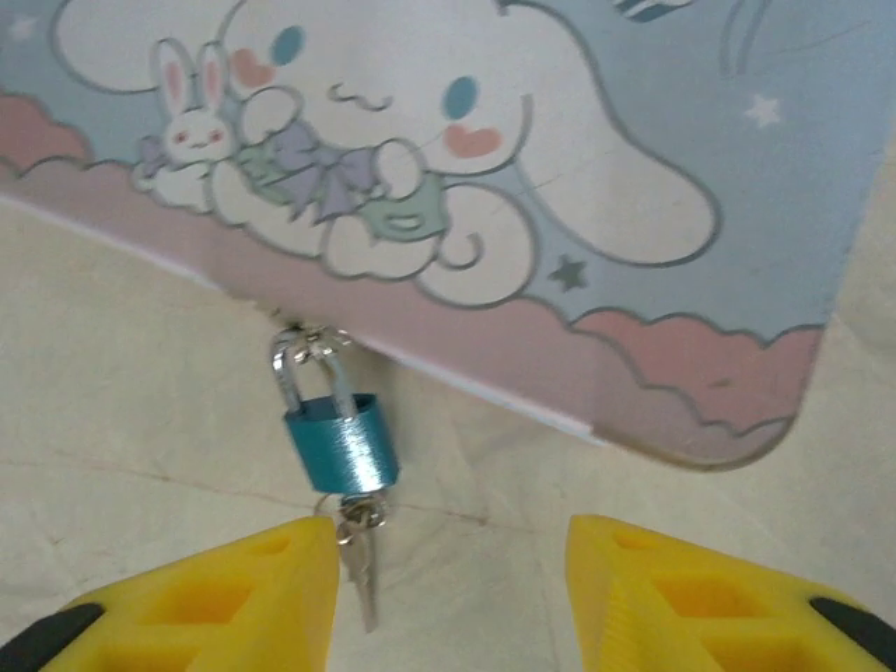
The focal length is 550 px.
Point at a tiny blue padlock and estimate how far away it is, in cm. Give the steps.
Position in the image: (338, 430)
Edges: (288, 426), (374, 394)
Size in pixels = sqrt((374 - 288)**2 + (426 - 394)**2) = 92 px
Real size ~ 2.3 cm
Distance = focal length * real size / size in pixels = 550 * 2.3 / 92 = 13.8 cm
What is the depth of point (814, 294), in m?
0.083
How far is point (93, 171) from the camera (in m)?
0.101
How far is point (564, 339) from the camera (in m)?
0.086
